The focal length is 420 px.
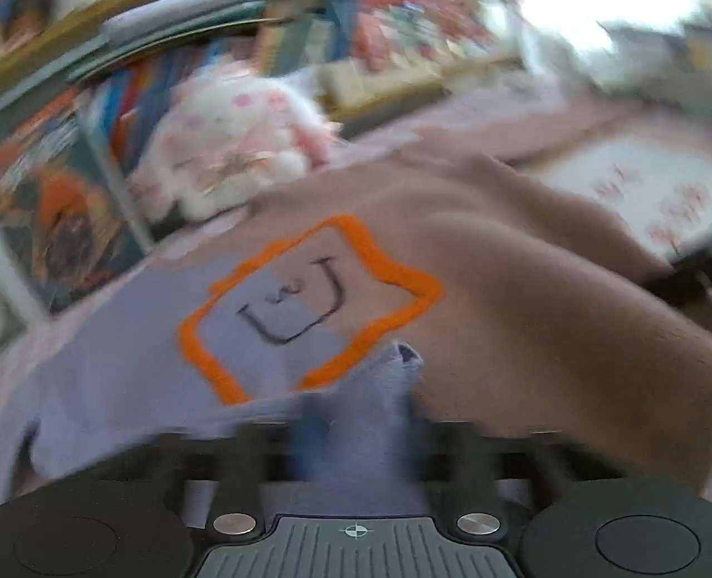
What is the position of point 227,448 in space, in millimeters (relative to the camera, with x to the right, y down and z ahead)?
(-28, 34, 82)

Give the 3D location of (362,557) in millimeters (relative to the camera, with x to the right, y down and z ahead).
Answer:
(1, 39, 51)

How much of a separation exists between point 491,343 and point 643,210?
0.171 m

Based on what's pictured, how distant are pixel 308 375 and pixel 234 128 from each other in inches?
13.52

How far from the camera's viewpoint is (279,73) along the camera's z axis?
57.9cm

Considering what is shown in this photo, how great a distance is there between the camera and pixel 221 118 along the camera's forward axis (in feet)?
1.406

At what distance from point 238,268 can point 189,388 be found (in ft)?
0.396

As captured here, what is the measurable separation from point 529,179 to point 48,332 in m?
0.527

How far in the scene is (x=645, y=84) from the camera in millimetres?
405

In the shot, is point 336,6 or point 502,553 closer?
point 502,553

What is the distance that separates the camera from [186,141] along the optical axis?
0.436 m

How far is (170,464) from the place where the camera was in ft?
0.243

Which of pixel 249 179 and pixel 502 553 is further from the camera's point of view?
pixel 249 179

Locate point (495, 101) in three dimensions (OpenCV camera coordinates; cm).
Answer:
(20.7, -28.2, 55.5)

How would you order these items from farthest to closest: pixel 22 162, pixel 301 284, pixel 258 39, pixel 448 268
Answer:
pixel 258 39 → pixel 22 162 → pixel 301 284 → pixel 448 268

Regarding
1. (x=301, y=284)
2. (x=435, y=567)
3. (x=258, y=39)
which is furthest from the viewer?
(x=258, y=39)

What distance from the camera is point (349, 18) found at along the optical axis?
1.938ft

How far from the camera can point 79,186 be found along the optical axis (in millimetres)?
399

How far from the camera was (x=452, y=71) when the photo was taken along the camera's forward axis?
0.655 m

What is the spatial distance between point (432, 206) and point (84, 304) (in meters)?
0.400

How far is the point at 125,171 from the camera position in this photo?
496mm

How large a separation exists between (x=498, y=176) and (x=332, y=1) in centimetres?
51.4
